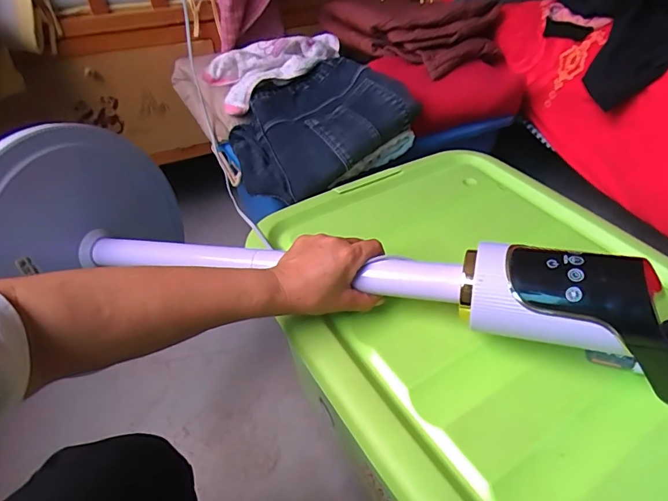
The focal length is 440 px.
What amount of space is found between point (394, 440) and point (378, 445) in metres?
0.014

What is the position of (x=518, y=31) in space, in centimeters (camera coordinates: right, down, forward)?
(39.6, -46.9, 91.5)

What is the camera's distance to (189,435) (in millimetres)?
793

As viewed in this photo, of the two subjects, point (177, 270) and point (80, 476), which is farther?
point (80, 476)

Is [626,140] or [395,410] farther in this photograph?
[626,140]

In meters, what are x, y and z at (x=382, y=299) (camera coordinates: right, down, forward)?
(0.054, 0.054, 0.481)

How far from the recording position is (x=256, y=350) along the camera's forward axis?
90.9 cm

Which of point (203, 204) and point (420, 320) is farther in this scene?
point (203, 204)

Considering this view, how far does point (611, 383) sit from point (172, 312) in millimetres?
416

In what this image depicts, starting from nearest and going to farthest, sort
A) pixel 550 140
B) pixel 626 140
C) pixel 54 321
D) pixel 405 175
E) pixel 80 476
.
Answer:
pixel 54 321 < pixel 80 476 < pixel 405 175 < pixel 626 140 < pixel 550 140

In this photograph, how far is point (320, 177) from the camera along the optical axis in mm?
720

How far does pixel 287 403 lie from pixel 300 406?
2.5 cm

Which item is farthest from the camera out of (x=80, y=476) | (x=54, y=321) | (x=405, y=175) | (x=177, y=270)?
(x=405, y=175)

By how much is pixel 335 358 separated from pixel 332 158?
1.186 feet

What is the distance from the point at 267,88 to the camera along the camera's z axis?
2.504 ft

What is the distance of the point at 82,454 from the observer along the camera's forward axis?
45.5cm

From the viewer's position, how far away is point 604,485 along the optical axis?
350 mm

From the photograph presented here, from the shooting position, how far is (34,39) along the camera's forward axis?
2.534ft

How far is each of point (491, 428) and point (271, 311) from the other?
231 mm

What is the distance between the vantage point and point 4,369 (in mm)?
283

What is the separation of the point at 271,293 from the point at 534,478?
0.279m

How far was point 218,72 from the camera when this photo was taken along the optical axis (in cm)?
81.4

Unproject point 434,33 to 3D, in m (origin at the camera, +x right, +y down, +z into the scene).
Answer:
(0.201, -0.432, 0.866)
